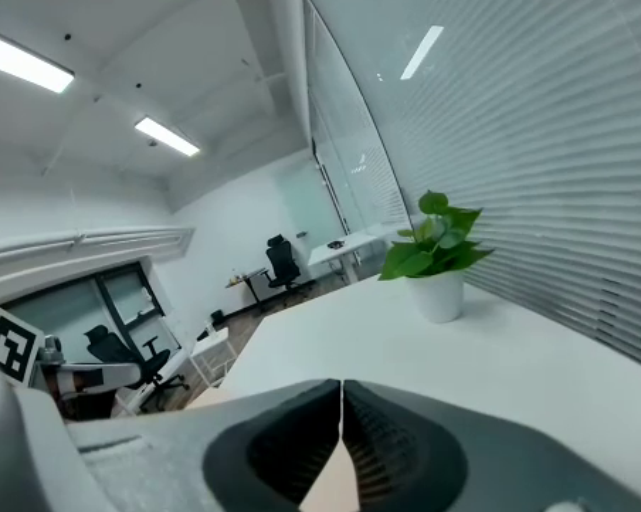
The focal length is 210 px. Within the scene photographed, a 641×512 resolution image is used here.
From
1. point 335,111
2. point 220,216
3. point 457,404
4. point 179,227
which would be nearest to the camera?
point 457,404

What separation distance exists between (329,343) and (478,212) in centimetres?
36.4

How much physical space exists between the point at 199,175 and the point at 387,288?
15.816ft

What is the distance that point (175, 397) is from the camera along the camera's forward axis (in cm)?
192.7

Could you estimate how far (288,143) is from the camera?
13.252 feet

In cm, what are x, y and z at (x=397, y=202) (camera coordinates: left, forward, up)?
(-38.5, 102.9, 27.8)

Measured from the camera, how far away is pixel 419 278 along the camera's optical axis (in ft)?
1.014

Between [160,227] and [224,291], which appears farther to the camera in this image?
[224,291]

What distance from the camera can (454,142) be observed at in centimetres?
48.4

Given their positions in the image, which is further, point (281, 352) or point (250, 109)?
point (250, 109)

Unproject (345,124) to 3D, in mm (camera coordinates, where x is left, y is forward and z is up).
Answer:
(-155, 1359, 909)

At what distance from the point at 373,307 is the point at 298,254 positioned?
3807mm

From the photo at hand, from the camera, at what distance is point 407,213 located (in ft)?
3.143

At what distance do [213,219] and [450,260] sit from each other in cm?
466.5

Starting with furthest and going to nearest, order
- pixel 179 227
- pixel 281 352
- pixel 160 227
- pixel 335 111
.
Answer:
pixel 179 227 > pixel 160 227 > pixel 335 111 > pixel 281 352

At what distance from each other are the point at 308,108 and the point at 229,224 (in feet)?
9.029

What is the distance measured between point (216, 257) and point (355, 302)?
4.353 m

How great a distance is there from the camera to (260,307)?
3.940 meters

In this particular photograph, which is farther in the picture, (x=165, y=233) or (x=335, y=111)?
(x=165, y=233)

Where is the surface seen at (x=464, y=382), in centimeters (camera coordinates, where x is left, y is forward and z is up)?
(-16.9, 19.4, -14.8)

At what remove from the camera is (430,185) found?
0.692m

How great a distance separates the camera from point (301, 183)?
13.515 feet

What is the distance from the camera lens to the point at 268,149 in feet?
13.298
